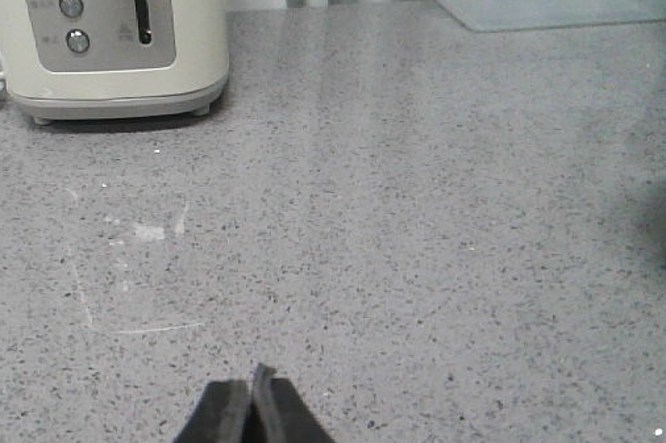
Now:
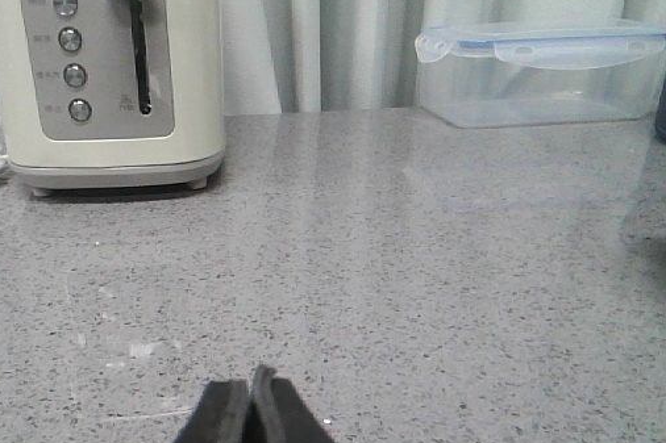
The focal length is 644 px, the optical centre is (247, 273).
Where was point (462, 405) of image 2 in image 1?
[450, 377]
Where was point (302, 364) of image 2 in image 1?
[303, 332]
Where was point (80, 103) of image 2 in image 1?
[78, 34]
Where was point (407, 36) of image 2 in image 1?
out of view
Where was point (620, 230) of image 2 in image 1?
[622, 172]
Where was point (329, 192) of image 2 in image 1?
[334, 120]
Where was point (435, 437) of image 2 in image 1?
[422, 411]
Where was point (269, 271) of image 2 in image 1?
[272, 222]
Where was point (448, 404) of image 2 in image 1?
[437, 376]
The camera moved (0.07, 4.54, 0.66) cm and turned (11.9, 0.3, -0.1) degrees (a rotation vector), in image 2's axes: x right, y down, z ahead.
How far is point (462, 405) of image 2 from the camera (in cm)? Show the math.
Same point in image 1: (450, 377)
Lens distortion: small
Without the rotation = (450, 377) rotated by (-11.9, -0.3, 0.1) degrees = (458, 521)
Shift in y = 521 - 405 = 116 px
Pixels from centre = 521 - 273 = 248 px
Depth = (focal length × move down - pixels from centre × move ahead) / shift = (644 × 4.54 - 248 × 0.66) / 116 = (2923.76 - 163.68) / 116 = 2760.08 / 116 = 23.8 cm
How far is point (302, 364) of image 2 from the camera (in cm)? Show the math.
Same point in image 1: (303, 332)
Lens distortion: small
Without the rotation = (303, 332) rotated by (-11.9, -0.3, 0.1) degrees = (302, 472)
Shift in y = 472 - 364 = 108 px
Pixels from centre = 472 - 273 = 199 px
Depth = (focal length × move down - pixels from centre × move ahead) / shift = (644 × 4.54 - 199 × 0.66) / 108 = (2923.76 - 131.34) / 108 = 2792.42 / 108 = 25.9 cm
